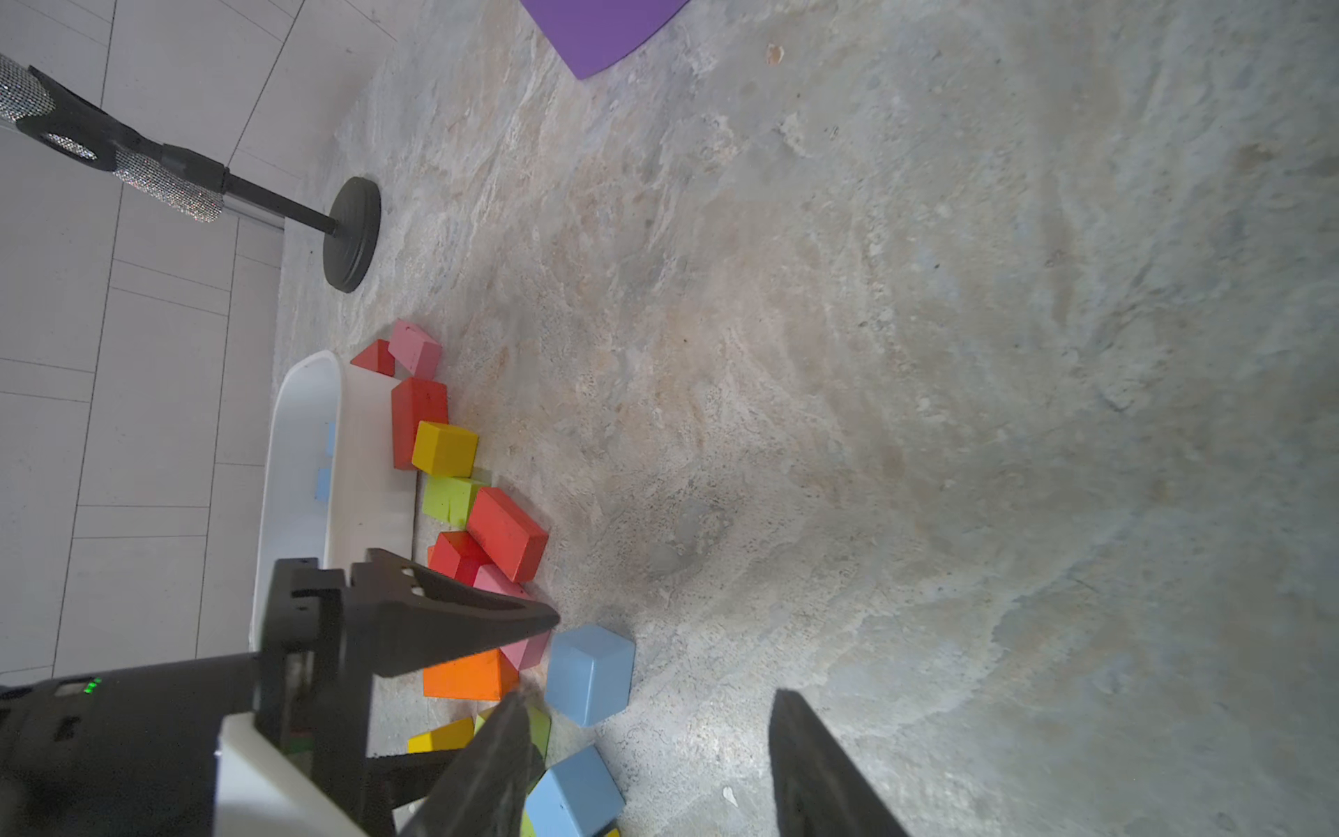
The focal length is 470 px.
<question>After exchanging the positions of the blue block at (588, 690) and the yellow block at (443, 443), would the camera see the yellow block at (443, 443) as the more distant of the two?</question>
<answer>no</answer>
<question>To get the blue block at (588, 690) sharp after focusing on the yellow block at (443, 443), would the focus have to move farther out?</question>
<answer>no</answer>
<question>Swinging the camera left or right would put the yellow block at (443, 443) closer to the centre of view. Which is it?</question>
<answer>left</answer>
